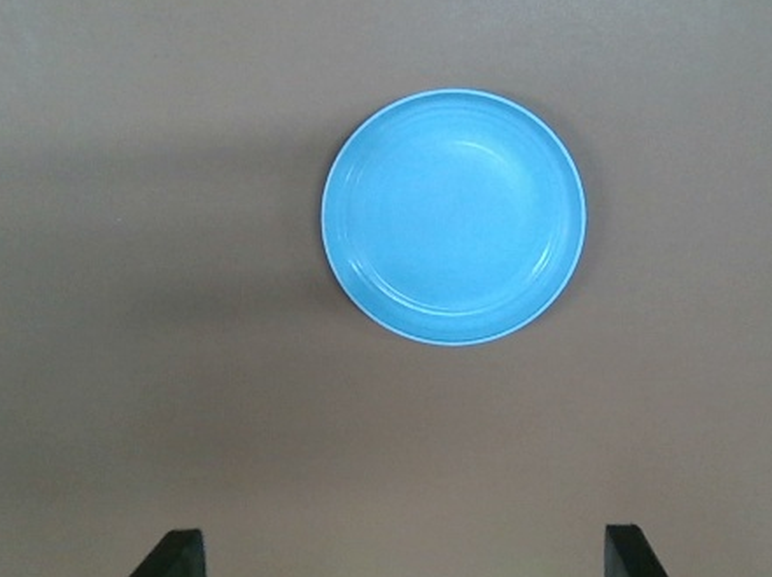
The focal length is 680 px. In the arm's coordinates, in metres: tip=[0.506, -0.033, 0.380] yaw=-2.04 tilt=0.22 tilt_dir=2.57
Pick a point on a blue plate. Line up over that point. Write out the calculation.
Blue plate: pixel (454, 194)
Going straight down, the gripper lands at: (443, 206)
Gap right in the image ≈ 0.008 m
Gap up in the image ≈ 0.009 m
Image right, in the arm's axes = (cos(yaw), sin(yaw)) = (cos(-2.04), sin(-2.04)) = (-0.452, -0.892)
Image up, in the arm's axes = (-sin(yaw), cos(yaw)) = (0.892, -0.452)
Move = gap right × image right + gap up × image up = 0.008 × (-0.452, -0.892) + 0.009 × (0.892, -0.452) = (0.004, -0.011) m
Target = tip + move = (0.506, -0.033) + (0.004, -0.011) = (0.510, -0.044) m
Length of the move = √(0.004² + (-0.011)²) = 0.012 m
Lined up already (within 0.02 m)? 0.012 < 0.02, so yes
